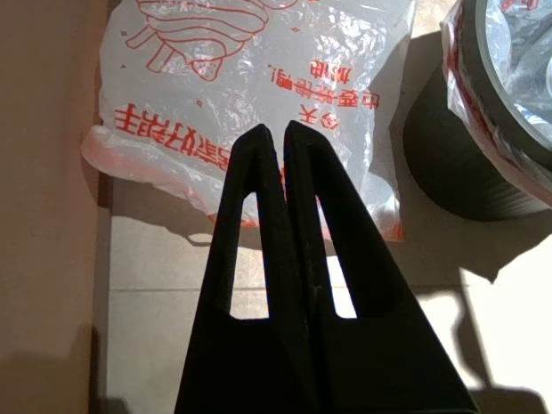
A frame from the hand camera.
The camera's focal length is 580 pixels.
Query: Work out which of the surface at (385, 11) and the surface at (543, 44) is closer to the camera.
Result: The surface at (543, 44)
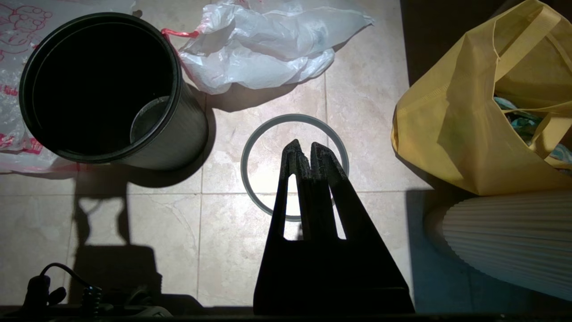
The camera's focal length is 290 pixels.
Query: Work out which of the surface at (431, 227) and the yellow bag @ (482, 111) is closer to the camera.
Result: The yellow bag @ (482, 111)
